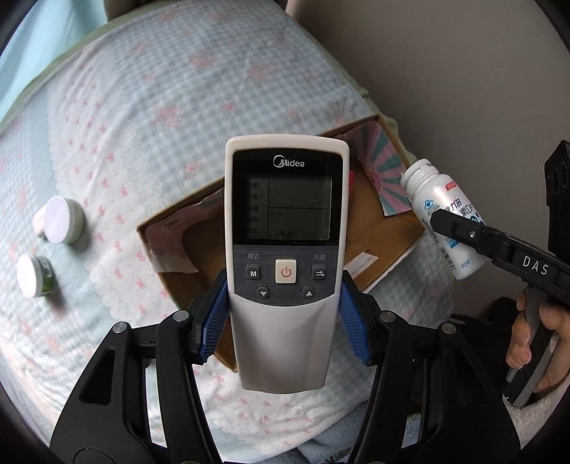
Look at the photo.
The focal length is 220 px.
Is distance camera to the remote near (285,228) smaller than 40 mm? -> no
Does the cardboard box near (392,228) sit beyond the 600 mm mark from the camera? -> no
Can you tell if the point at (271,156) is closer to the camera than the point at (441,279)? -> yes
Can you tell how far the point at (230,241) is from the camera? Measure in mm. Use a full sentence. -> The point at (230,241) appears at a camera distance of 95 mm.
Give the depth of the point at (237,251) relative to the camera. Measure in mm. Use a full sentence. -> The z-distance from the camera to the point at (237,251) is 96 mm.
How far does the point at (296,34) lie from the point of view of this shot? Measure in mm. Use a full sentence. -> The depth of the point at (296,34) is 351 mm.
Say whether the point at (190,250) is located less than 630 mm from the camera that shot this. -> yes
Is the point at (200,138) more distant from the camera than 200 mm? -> yes
